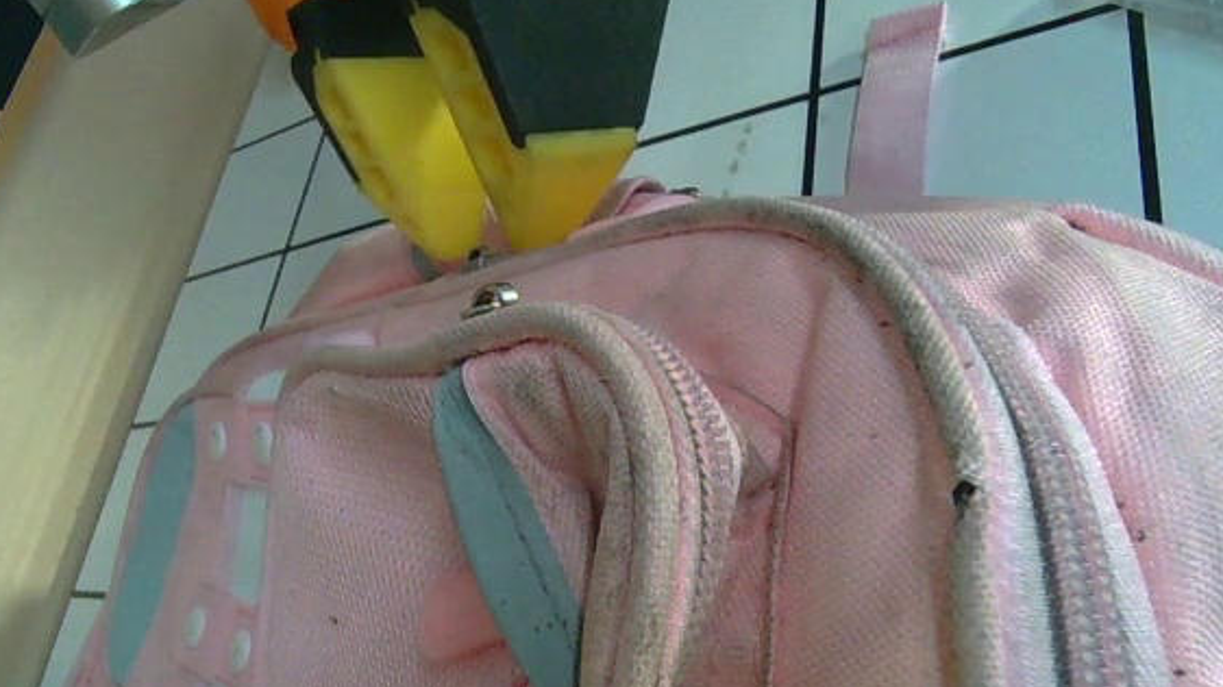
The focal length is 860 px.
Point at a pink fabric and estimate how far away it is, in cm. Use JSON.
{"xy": [902, 42], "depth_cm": 30.4}
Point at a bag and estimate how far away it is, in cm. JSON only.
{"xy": [893, 483], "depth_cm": 9.3}
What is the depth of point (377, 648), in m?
0.130
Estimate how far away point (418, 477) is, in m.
0.129
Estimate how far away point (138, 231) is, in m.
0.548
